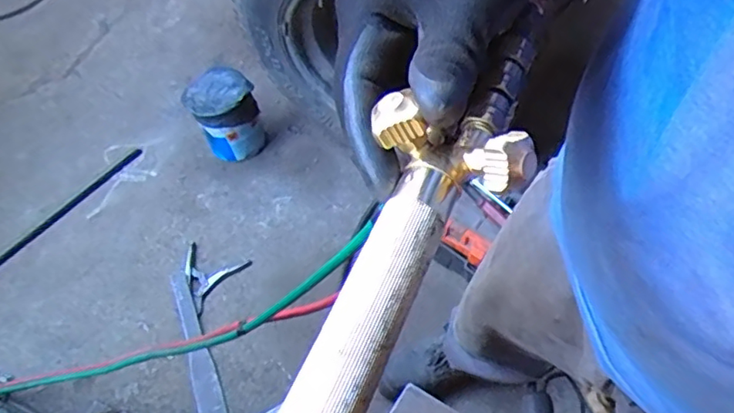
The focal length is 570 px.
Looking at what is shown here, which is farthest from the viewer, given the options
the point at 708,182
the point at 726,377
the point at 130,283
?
the point at 130,283

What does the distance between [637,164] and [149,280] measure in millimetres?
1367

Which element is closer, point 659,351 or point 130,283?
point 659,351

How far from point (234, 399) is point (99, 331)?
37.3 cm

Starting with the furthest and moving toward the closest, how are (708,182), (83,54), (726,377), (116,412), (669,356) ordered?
(83,54) > (116,412) > (669,356) > (726,377) > (708,182)

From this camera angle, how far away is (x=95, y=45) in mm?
1903

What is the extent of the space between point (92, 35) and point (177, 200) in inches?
30.30

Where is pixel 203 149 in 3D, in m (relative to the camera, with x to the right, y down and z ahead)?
(-0.480, -0.169, 1.680)

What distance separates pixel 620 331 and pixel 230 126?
1.336 m

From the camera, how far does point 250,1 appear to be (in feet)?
4.484

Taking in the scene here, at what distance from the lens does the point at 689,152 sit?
248 millimetres

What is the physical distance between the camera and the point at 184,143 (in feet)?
5.540

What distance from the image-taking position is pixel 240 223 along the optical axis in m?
1.535

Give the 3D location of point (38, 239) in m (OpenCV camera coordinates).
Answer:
(-0.856, 0.085, 1.486)

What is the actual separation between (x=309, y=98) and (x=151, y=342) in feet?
2.446

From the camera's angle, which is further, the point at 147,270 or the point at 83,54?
the point at 83,54

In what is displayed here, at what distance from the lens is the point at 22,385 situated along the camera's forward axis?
124.5cm

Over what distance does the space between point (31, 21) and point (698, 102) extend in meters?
2.155

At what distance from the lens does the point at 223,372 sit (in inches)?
51.51

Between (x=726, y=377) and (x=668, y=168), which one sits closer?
(x=668, y=168)

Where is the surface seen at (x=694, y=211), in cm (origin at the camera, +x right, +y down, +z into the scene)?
(15.4, 0.2, 26.9)

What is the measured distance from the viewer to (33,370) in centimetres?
131.0

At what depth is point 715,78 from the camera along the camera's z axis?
0.738 feet
